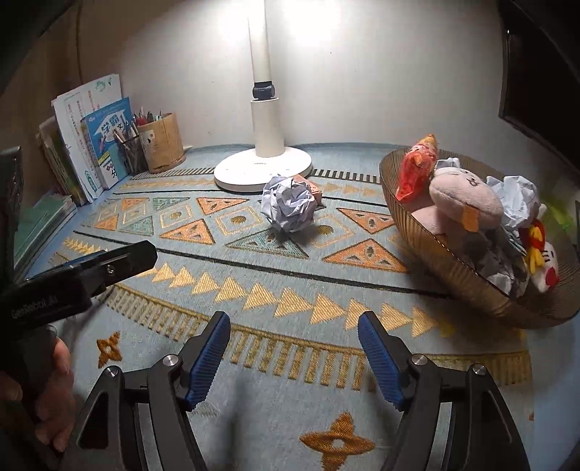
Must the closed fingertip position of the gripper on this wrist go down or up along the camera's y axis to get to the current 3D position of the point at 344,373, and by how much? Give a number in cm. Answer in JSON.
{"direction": "down", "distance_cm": 4.1}

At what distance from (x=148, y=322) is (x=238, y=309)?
87 mm

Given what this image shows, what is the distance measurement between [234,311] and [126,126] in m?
0.542

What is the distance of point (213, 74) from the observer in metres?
0.315

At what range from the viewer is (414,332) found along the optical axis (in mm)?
147

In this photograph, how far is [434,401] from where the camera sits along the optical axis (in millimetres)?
49

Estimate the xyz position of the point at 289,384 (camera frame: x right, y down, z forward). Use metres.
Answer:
(-0.002, 0.083, 0.129)

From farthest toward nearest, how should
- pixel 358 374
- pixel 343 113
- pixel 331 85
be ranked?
pixel 343 113, pixel 331 85, pixel 358 374

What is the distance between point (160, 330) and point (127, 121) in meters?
0.575

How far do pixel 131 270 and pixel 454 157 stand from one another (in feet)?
1.076

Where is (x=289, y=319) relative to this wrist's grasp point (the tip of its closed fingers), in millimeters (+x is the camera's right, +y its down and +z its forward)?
(-3, 10, 35)

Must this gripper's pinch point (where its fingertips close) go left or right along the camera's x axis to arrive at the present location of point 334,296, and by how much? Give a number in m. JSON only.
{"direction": "right", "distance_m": 0.033}

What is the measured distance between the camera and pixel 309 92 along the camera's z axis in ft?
1.039

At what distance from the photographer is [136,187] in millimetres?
372

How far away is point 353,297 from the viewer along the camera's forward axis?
0.573ft

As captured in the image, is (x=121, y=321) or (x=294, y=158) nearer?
(x=121, y=321)

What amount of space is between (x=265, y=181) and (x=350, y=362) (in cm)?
23.9

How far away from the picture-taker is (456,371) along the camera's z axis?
0.203 ft

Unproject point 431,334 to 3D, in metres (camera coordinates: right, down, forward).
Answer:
(0.109, 0.061, 0.142)

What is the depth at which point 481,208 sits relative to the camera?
93 millimetres

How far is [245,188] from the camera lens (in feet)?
0.947

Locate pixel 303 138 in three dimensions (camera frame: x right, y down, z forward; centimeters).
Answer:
(2.1, -22.6, 38.5)

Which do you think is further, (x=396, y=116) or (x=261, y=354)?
(x=396, y=116)

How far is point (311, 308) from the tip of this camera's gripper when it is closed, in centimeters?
4.3

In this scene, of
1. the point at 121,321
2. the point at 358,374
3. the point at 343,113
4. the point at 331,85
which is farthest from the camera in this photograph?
the point at 343,113

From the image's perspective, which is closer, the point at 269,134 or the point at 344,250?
the point at 344,250

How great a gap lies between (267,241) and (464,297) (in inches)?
7.25
